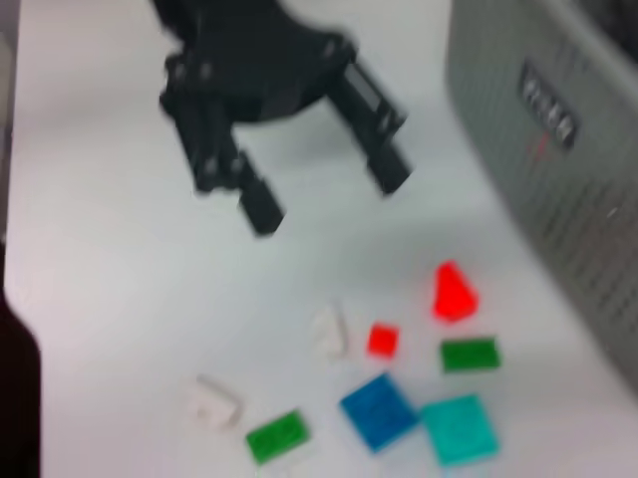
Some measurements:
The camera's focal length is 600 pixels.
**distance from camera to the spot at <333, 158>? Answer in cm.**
42.4 cm

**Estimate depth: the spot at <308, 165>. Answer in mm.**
422 mm

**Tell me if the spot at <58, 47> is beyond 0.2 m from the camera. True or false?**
True

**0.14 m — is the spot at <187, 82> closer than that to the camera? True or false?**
False

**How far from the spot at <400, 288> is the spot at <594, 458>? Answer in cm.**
13.4 cm

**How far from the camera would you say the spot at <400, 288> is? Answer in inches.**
14.3 in

